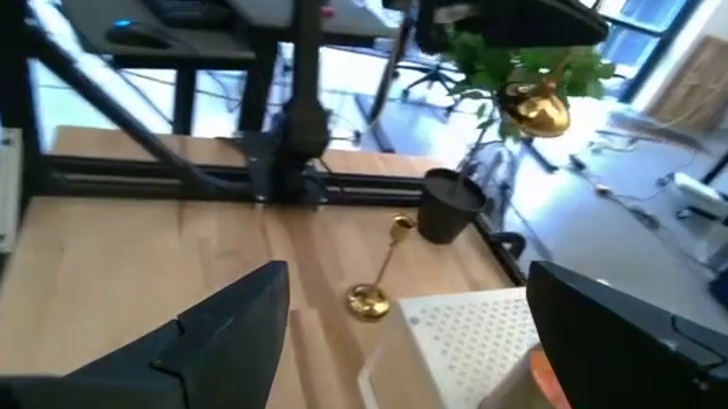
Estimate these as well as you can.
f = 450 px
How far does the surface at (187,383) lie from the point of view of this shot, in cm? It's roughly 6.0 cm from the lens.
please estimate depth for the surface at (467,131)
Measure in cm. About 342.3 cm.
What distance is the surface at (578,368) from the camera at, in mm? 84 mm or so.
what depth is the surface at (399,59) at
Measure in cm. Around 276.5 cm.
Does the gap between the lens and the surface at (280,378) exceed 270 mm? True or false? True
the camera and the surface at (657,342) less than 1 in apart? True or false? False
